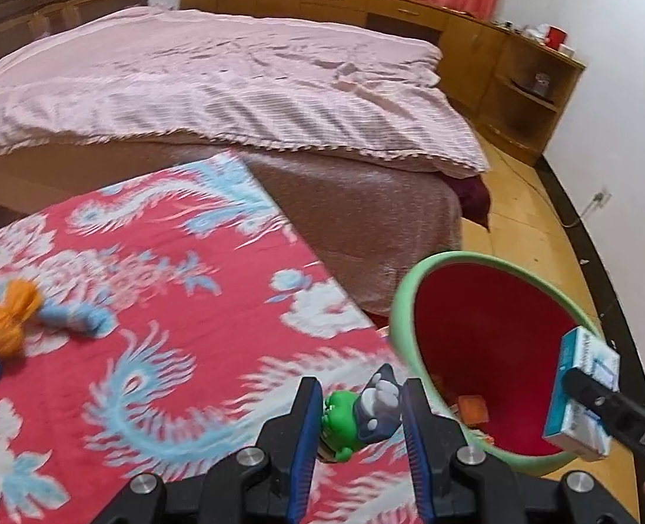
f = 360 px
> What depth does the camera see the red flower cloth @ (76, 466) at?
158 mm, roughly.
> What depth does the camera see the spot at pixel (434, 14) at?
2205 mm, roughly.
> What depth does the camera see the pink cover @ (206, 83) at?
728 mm, roughly.
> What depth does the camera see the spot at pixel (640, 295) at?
915 mm, roughly.
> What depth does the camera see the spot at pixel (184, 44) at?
1189 mm, roughly.
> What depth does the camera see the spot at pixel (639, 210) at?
993 mm, roughly.
